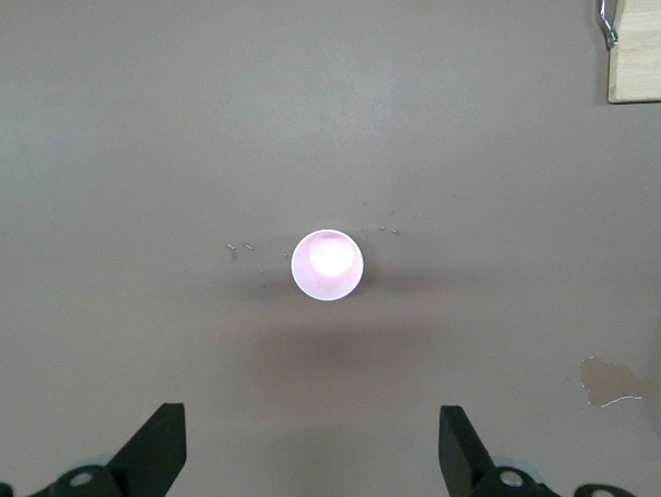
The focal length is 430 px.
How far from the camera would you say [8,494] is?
100 mm

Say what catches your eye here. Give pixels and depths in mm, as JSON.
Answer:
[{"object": "cup", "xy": [327, 265], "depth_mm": 533}]

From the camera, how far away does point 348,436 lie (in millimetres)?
582

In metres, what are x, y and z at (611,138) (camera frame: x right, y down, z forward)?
(0.332, -0.130, 0.498)

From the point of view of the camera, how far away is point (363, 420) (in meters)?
0.577

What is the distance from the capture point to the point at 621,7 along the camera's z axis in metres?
0.472

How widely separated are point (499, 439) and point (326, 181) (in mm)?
413

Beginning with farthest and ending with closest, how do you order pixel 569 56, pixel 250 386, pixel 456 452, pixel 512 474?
1. pixel 250 386
2. pixel 569 56
3. pixel 456 452
4. pixel 512 474

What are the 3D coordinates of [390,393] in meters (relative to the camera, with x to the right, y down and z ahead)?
(0.079, 0.193, 0.568)

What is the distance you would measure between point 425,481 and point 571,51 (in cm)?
57.6

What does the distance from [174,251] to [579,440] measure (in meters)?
0.591

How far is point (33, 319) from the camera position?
580mm

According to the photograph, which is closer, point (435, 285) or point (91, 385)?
point (435, 285)

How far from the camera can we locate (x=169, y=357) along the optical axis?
57.7cm

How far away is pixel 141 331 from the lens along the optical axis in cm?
57.4

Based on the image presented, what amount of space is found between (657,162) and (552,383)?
0.301 meters

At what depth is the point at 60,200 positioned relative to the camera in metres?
0.550

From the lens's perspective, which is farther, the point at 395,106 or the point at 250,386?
the point at 250,386
